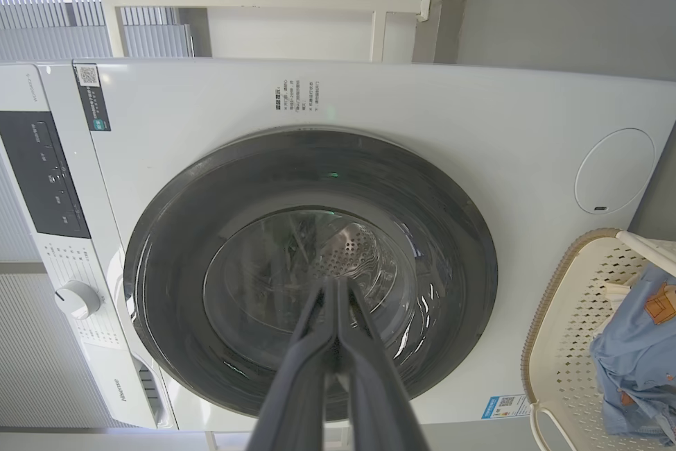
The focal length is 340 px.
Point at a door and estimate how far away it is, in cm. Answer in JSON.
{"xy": [174, 259], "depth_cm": 39.5}
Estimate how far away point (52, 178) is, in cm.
38.7
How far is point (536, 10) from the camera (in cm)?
64.9
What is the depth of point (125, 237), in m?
0.415
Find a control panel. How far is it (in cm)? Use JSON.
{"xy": [41, 175], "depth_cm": 38.5}
